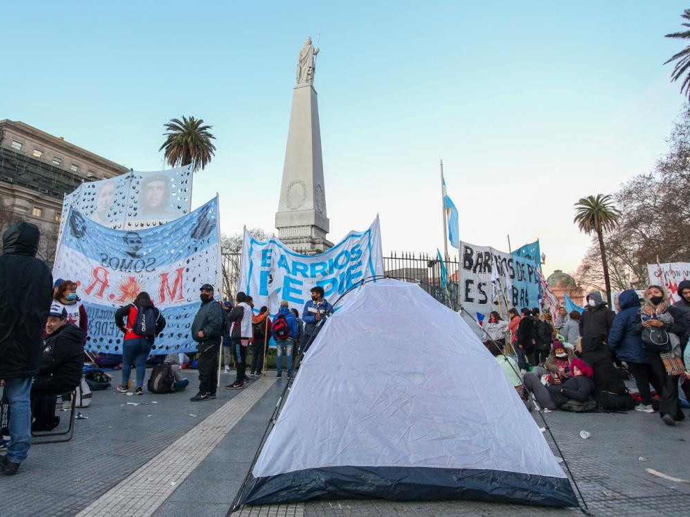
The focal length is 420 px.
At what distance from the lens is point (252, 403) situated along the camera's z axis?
21.2 ft

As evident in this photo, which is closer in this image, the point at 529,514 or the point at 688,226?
the point at 529,514

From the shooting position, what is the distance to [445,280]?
44.5 ft

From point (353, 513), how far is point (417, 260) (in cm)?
1278

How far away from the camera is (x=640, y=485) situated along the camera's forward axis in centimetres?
331

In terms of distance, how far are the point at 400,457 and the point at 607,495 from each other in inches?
61.6

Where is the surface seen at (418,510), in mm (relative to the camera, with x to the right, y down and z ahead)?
(486, 1686, 2794)

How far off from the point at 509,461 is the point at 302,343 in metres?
5.57

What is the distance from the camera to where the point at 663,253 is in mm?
24662

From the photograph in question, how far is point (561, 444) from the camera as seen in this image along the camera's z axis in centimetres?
450

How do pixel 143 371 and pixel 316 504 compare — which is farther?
pixel 143 371

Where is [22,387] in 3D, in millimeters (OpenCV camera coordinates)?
(-2600, 1038, 3310)

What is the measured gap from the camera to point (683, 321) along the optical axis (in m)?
5.87

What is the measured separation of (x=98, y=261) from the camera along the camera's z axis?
8594 millimetres

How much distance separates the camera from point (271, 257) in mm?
11428

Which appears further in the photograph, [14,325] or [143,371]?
[143,371]

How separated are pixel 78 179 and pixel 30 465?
60.2 m

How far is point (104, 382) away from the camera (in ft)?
24.9

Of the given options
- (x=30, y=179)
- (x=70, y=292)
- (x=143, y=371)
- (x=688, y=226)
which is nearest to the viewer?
(x=70, y=292)

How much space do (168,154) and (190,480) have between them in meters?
33.1

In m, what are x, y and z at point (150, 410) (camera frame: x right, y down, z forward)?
(-2.73, 2.13, 5.77)

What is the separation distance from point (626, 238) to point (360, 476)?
31263 mm

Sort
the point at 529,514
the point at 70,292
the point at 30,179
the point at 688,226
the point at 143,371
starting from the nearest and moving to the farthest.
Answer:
the point at 529,514, the point at 70,292, the point at 143,371, the point at 688,226, the point at 30,179
